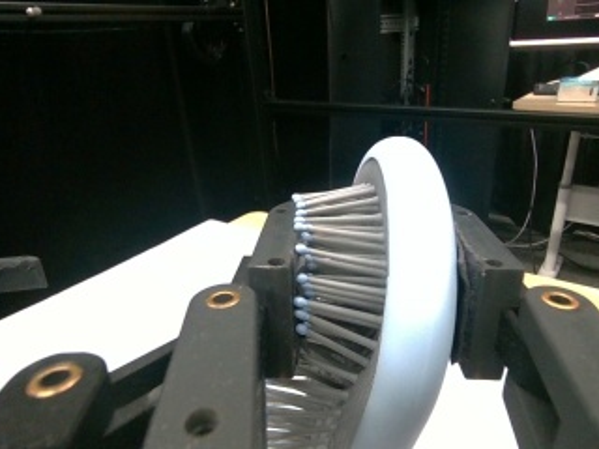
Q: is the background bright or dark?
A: mostly dark
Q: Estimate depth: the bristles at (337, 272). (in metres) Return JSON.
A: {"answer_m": 0.09}
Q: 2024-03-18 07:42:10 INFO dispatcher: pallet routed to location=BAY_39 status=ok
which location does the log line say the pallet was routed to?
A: the pallet was routed to BAY_39.
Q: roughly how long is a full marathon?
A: about 42.2 km
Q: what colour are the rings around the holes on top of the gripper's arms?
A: they're a brassy gold colour.
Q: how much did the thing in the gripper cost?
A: can't tell from a photo
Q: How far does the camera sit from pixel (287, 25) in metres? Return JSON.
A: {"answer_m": 1.43}
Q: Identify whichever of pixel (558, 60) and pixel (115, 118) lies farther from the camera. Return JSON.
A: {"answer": "pixel (558, 60)"}
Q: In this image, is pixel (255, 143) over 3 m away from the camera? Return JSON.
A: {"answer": false}
